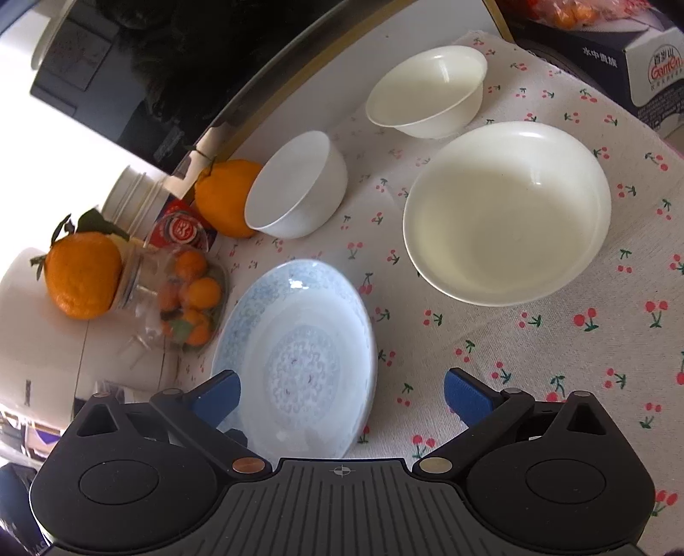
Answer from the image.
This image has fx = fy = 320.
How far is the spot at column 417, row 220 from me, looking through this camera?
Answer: ~177 mm
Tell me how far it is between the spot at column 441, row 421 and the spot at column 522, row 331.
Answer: ~67 mm
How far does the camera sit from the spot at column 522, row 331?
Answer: ~152 mm
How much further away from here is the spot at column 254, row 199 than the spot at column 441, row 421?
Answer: ~147 mm
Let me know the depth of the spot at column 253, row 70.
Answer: ~259 mm
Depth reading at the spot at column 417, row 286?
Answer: ~206 mm
